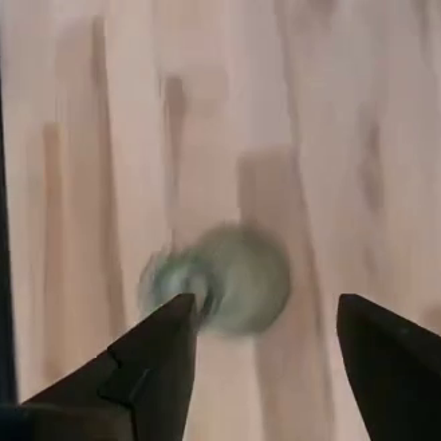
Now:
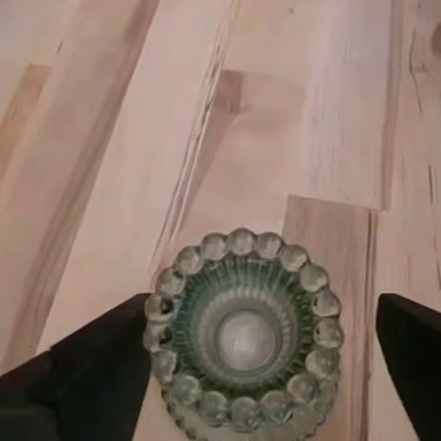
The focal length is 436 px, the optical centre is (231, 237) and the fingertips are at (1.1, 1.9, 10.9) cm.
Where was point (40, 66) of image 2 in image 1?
[51, 122]
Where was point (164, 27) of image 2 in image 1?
[114, 61]
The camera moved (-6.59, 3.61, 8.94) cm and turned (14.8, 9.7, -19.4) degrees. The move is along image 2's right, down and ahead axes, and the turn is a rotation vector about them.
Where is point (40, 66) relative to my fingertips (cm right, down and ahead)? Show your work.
Same point in image 1: (51, 122)
Lens distortion: small
Without the rotation = (51, 122) rotated by (-14.8, -9.7, 19.4) degrees = (3, 164)
Disparity in y = 164 - 66 = 98 px
Pixels from centre = 164 - 237 = -73 px
Depth = (focal length * move down - pixels from centre * move ahead) / disparity = (436 * 3.61 - (-73) * 8.94) / 98 = (1573.96 - (-652.62)) / 98 = 2226.58 / 98 = 22.7 cm
Right of the camera = (x - centre x) * depth / focal length = (40 - 231) * 22.7 / 436 = -9.9 cm
Down from the camera = (y - centre y) * depth / focal length = (66 - 237) * 22.7 / 436 = -8.9 cm
Offset = (right, down, depth) - fingertips = (-9.9, -8.9, 22.7) - (1.1, 1.9, 10.9) = (-11.0, -10.8, 11.8) cm
Between the fingers? no
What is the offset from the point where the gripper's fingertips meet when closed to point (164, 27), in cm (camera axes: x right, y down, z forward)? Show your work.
Same point in image 1: (114, 61)
Lens distortion: small
Without the rotation = (114, 61) rotated by (-14.8, -9.7, 19.4) degrees = (91, 136)
Disparity in y = 136 - 27 = 109 px
Pixels from centre = 136 - 237 = -101 px
Depth = (focal length * move down - pixels from centre * move ahead) / disparity = (436 * 3.61 - (-101) * 8.94) / 109 = (1573.96 - (-902.94)) / 109 = 2476.9 / 109 = 22.7 cm
Right of the camera = (x - centre x) * depth / focal length = (164 - 231) * 22.7 / 436 = -3.5 cm
Down from the camera = (y - centre y) * depth / focal length = (27 - 237) * 22.7 / 436 = -10.9 cm
Offset = (right, down, depth) - fingertips = (-3.5, -10.9, 22.7) - (1.1, 1.9, 10.9) = (-4.6, -12.8, 11.8) cm
Between the fingers? no
